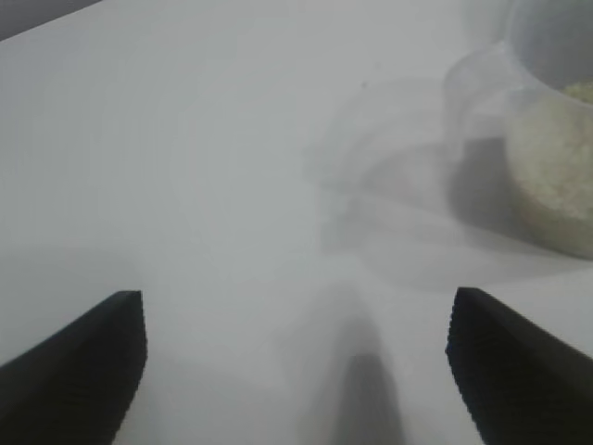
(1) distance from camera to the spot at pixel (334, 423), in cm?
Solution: approx. 17.2 cm
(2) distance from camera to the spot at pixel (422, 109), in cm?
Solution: approx. 24.4 cm
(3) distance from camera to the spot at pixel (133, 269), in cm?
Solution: approx. 24.0 cm
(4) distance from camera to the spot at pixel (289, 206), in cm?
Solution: approx. 23.4 cm
